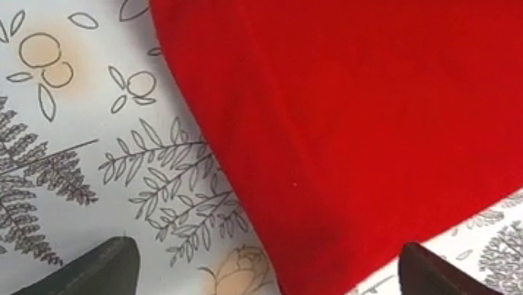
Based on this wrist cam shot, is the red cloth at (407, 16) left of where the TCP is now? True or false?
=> False.
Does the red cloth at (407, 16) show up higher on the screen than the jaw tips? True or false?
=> True.
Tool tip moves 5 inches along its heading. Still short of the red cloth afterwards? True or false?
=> False.
